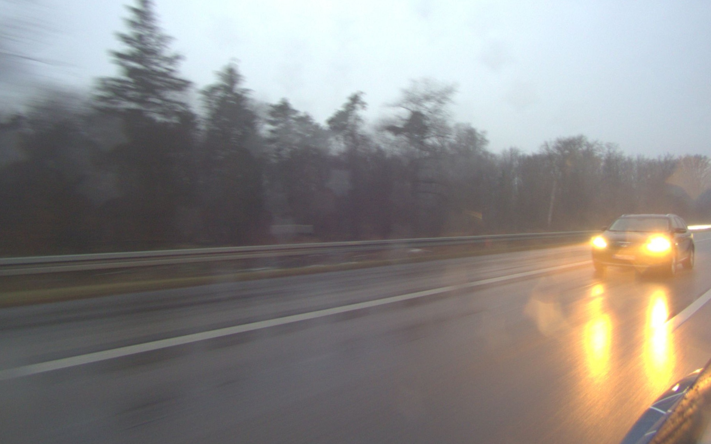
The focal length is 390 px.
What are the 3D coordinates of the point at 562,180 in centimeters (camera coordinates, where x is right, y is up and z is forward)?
(4187, 819, 7835)

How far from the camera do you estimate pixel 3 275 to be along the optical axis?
22.7 feet

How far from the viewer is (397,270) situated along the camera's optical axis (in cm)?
1103

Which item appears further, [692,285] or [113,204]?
[113,204]

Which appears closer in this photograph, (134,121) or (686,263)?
(686,263)

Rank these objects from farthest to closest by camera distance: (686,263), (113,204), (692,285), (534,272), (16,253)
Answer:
(113,204), (686,263), (534,272), (692,285), (16,253)

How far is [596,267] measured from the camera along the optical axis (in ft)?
38.6

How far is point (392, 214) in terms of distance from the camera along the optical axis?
41766 mm

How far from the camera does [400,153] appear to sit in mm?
39028

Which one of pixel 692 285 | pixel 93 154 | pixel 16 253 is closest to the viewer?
pixel 16 253

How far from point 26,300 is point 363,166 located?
33.7 meters

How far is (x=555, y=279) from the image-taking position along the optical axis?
9.61 meters

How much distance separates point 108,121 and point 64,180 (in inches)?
322

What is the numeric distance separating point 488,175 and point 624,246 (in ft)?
147

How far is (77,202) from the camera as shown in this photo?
76.7ft

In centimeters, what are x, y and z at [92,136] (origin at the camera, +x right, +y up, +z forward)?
(-1593, 500, 2316)

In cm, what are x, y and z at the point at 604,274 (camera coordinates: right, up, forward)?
(686, -138, 1072)

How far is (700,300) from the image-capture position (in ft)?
23.5

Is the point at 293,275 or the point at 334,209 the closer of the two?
the point at 293,275

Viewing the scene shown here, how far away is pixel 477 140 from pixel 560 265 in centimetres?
6211

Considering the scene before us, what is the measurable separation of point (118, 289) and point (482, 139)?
6957 cm

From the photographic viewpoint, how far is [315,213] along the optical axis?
4131cm

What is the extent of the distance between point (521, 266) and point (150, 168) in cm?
1535
